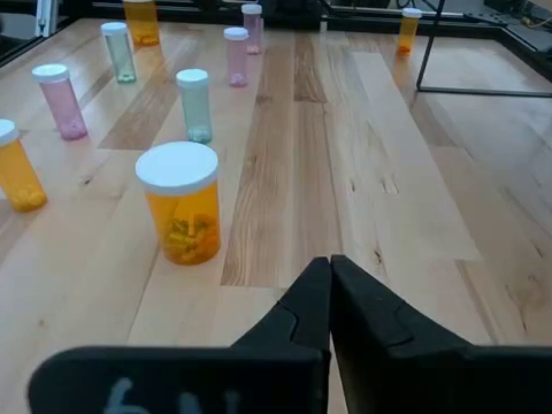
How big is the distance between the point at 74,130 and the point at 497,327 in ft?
1.219

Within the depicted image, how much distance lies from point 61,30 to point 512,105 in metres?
0.664

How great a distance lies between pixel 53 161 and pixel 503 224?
372 mm

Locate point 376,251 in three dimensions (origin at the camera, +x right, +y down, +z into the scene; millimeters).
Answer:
(70, 31, 254)

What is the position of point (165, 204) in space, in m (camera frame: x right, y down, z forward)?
(-0.060, -0.002, 0.206)

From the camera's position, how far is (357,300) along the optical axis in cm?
7.4

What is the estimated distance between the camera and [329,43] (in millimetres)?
594

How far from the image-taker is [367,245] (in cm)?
25.7

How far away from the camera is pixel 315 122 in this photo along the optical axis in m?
0.391

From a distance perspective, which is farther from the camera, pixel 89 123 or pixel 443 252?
pixel 89 123

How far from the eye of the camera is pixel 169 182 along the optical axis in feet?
0.652

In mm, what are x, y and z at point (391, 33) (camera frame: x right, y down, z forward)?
(205, -306, 646)

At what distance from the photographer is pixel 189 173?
205 mm

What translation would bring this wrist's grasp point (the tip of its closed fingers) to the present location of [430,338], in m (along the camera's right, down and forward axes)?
(0.009, 0.003, -0.049)

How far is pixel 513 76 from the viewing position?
0.513 metres

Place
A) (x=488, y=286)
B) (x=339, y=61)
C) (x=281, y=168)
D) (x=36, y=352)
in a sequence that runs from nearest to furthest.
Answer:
(x=36, y=352), (x=488, y=286), (x=281, y=168), (x=339, y=61)

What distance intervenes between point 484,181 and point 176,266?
26.7 cm

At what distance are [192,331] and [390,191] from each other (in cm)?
19.0

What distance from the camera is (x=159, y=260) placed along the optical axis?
0.244 meters

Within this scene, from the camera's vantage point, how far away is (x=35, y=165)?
1.053 ft

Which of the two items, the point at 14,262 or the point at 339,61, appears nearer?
the point at 14,262

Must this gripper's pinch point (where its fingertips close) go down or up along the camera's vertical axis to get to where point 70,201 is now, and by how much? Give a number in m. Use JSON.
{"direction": "up", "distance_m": 0.023}

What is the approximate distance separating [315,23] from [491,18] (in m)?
0.331

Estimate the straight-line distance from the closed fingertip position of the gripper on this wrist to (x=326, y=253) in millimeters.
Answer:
144

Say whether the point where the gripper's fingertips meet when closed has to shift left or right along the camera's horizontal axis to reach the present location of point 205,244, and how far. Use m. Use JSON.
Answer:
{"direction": "left", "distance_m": 0.060}

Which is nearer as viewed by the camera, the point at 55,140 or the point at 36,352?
the point at 36,352

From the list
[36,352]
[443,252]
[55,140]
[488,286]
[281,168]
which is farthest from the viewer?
[55,140]
